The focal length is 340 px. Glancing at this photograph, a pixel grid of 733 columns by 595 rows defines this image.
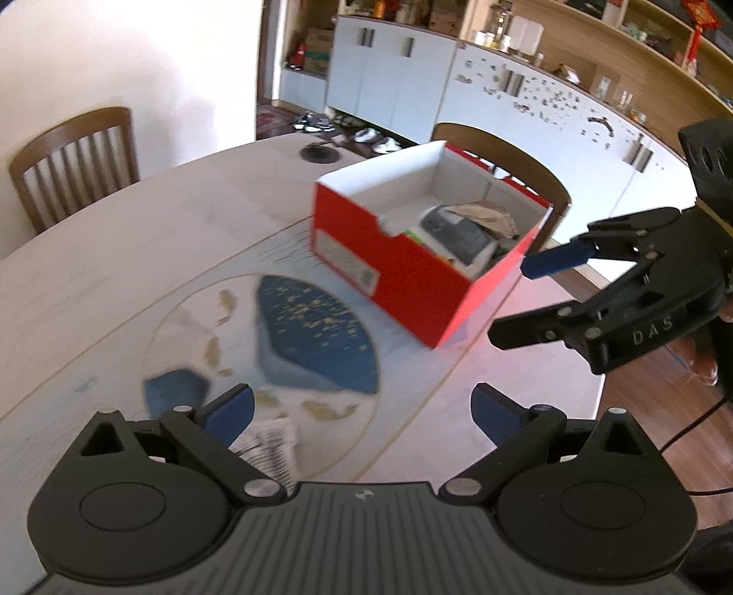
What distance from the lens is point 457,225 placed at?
42.0 cm

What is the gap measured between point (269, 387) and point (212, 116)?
1292 millimetres

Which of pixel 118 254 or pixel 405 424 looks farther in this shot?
pixel 118 254

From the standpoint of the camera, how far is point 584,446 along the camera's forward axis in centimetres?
6.5

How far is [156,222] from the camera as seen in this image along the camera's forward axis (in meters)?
0.427

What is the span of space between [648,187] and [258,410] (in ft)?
6.447

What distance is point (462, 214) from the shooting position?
424mm

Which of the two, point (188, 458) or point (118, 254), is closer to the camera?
point (188, 458)

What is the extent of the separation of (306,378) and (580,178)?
1.833 m

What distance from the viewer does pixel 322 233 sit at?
0.390 meters

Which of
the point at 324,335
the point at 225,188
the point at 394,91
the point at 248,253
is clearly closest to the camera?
the point at 324,335

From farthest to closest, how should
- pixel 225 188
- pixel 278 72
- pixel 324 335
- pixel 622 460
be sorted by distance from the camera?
pixel 278 72 → pixel 225 188 → pixel 324 335 → pixel 622 460

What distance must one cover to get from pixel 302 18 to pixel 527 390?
9.520 feet

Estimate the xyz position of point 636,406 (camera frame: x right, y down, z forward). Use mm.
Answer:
(1333, 500, 1248)

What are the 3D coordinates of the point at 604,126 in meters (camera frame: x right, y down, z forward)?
(1.186, -0.904, 1.220)

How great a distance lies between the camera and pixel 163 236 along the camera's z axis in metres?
0.413

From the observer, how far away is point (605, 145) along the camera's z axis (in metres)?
1.276

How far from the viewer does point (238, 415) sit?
0.114m

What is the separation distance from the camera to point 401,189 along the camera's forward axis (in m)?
0.502

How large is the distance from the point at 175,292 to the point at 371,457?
29.0 centimetres

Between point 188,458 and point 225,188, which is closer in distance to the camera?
point 188,458

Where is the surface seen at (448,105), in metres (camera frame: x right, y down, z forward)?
(0.471, -1.177, 1.718)

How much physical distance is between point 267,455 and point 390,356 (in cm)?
16.0
